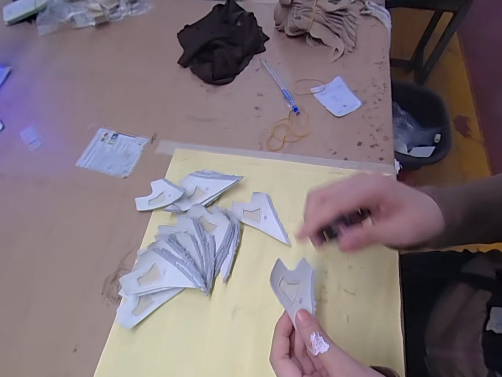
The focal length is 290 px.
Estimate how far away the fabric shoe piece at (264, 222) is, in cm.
37.4
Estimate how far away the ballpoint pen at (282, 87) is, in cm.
48.1
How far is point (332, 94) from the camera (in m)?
0.465
